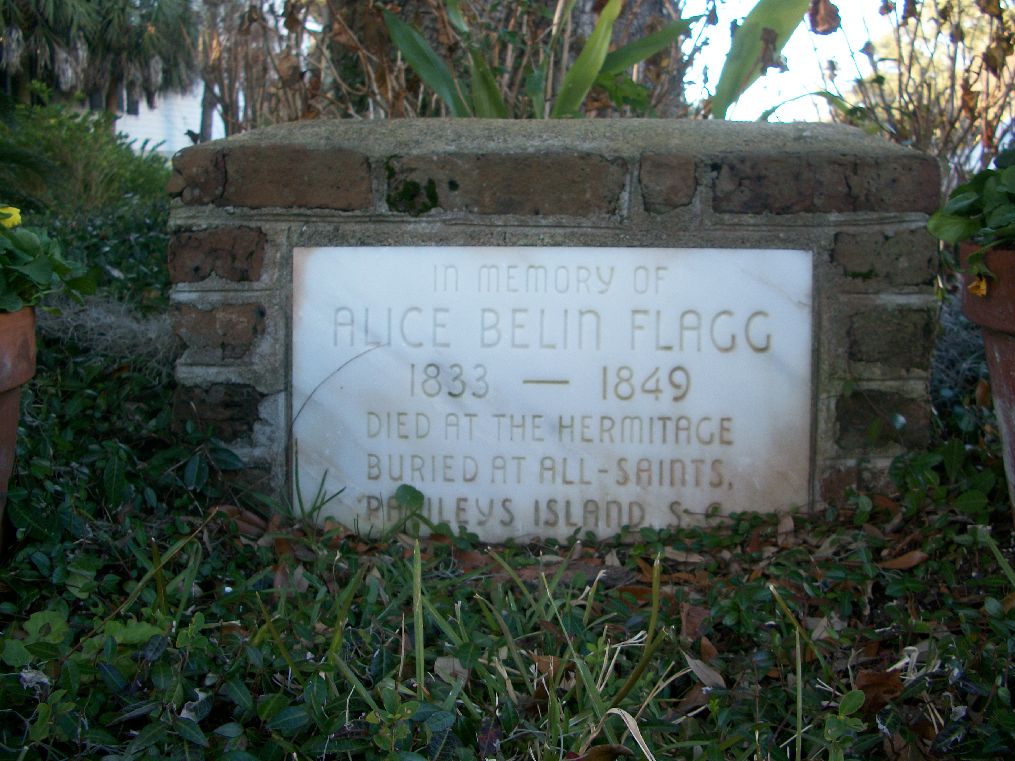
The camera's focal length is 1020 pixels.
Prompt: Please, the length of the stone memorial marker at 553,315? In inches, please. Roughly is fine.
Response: My estimate is 27 in.

